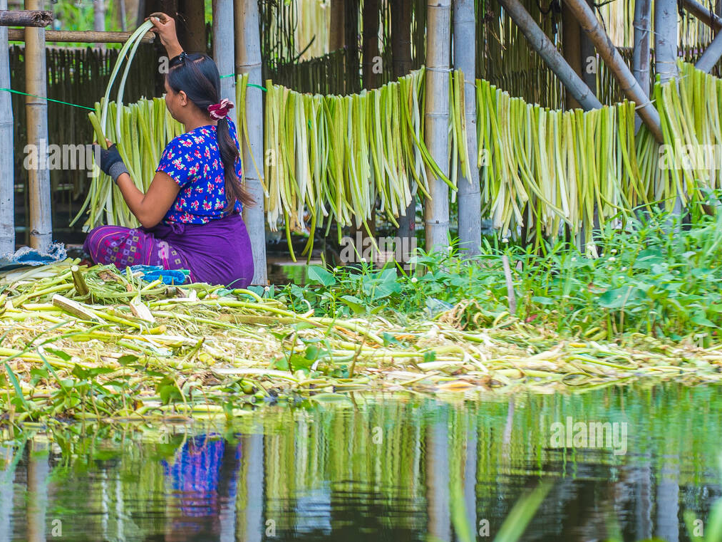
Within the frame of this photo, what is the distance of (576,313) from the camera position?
9453 millimetres

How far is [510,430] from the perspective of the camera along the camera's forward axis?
262 inches

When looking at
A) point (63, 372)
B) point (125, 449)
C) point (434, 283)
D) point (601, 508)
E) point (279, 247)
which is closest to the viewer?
point (601, 508)

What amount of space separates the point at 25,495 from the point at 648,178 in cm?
851

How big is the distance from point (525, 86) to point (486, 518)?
9.97 m

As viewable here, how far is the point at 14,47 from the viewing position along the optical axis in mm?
15302

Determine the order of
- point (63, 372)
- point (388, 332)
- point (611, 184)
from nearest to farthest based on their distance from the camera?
point (63, 372) → point (388, 332) → point (611, 184)

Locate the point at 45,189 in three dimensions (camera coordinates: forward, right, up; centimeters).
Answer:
(1102, -156, 40)

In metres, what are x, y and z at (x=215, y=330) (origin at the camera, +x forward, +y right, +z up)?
(8.84, -0.58, -0.24)

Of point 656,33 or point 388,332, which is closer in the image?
point 388,332

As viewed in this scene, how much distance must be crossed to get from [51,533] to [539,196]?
830cm

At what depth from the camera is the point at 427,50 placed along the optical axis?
40.5ft

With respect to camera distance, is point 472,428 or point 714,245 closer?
point 472,428

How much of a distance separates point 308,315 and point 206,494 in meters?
4.15

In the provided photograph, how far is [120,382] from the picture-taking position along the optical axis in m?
7.06

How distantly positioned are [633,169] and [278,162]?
2413 millimetres

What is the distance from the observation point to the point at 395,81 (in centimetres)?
1380

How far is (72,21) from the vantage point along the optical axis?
33.9 meters

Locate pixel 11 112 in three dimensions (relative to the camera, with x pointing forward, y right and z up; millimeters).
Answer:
(10886, -1709, 776)

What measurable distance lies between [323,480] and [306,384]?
7.70ft

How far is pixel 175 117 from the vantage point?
10.3 metres

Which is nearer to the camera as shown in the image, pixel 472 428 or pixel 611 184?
pixel 472 428

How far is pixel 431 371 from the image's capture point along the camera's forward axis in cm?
822
